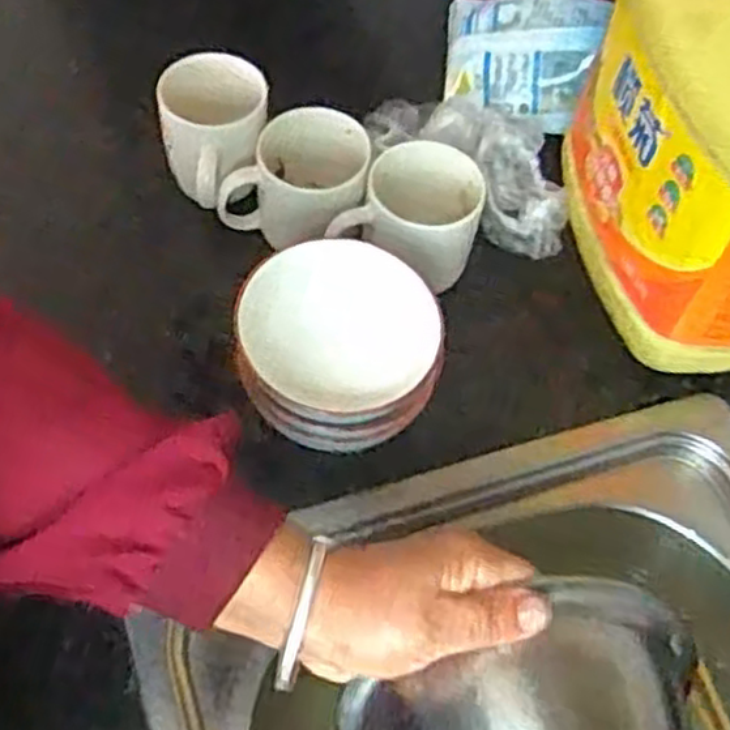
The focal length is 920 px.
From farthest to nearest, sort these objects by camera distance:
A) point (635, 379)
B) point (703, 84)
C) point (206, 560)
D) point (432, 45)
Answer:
1. point (432, 45)
2. point (635, 379)
3. point (703, 84)
4. point (206, 560)

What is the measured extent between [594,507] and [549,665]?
7.90 inches

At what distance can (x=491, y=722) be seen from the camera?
15.39 inches

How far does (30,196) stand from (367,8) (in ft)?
1.149

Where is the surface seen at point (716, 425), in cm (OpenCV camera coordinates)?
(22.3, 3.6, 59.2)

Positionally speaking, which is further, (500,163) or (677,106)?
(500,163)

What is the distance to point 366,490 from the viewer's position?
0.552 metres

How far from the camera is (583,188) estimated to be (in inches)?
24.77

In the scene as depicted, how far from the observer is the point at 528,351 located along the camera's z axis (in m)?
0.632

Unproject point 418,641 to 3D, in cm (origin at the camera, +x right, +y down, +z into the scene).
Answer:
(2.1, 11.0, 38.0)

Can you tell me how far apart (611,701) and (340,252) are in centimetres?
27.4

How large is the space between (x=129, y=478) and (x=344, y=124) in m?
0.337

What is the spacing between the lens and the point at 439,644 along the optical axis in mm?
381

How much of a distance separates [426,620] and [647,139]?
310 mm

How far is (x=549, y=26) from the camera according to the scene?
2.250 feet

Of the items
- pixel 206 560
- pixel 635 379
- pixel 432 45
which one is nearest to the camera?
pixel 206 560

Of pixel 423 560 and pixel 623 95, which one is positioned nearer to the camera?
pixel 423 560

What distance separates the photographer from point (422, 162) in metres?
0.613

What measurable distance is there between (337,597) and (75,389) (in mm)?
138

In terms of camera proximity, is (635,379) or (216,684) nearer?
(216,684)

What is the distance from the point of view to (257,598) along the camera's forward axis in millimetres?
388

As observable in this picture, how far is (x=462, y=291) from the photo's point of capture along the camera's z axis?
0.650 m

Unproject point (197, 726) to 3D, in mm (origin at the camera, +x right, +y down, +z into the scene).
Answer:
(-87, 186, 492)
